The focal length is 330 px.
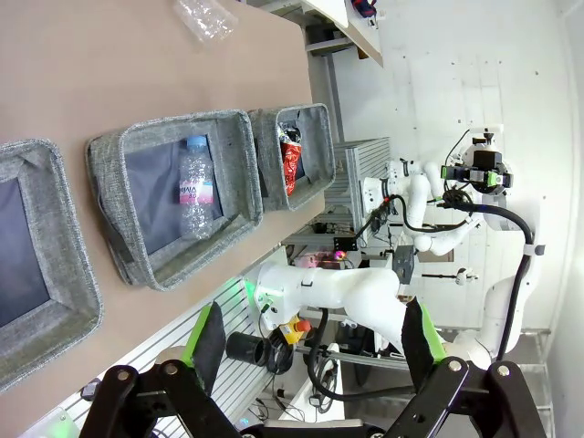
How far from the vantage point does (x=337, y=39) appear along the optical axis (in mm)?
2725

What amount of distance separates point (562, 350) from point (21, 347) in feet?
12.418

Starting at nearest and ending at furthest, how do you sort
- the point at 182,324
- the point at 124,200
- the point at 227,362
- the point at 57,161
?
the point at 57,161
the point at 124,200
the point at 182,324
the point at 227,362

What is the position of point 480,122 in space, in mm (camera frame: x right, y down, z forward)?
(1737, -953, 2687)

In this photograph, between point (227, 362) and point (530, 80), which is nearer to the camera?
point (227, 362)

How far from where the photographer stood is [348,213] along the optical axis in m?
2.591

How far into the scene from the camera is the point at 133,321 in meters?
0.449

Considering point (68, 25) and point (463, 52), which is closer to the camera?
point (68, 25)

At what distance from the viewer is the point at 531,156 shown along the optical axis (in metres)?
2.522

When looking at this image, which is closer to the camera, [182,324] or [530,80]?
[182,324]

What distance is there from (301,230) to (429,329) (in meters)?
2.134

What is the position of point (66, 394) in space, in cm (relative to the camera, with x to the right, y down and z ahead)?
(-31.1, 23.1, 32.9)

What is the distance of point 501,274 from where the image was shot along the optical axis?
2.998 metres

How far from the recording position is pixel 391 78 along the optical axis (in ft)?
9.719

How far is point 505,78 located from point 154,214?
10.495ft

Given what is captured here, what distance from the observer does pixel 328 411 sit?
119.5 cm

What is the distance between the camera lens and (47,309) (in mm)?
318

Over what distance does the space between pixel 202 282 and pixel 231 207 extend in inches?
6.03

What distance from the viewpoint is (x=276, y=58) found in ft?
2.572

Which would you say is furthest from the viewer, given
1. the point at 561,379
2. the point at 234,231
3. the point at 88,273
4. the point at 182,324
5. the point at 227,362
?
the point at 561,379

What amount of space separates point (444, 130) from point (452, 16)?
1.147 m

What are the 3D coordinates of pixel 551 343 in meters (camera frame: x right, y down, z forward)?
(2.792, 1.302, 2.675)

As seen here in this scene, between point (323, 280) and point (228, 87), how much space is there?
549 mm
